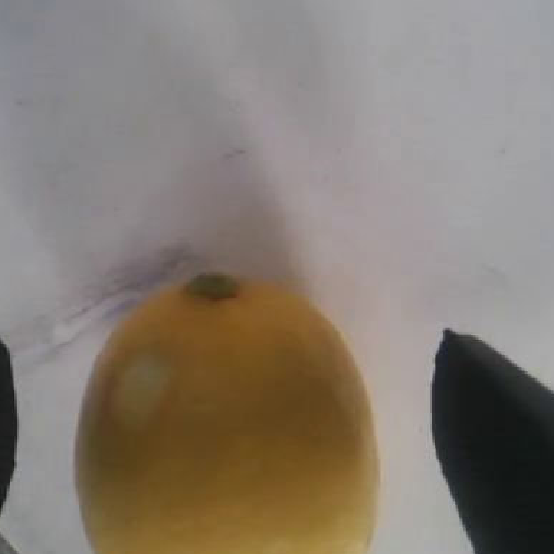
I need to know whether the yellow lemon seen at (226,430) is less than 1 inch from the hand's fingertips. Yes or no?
Yes
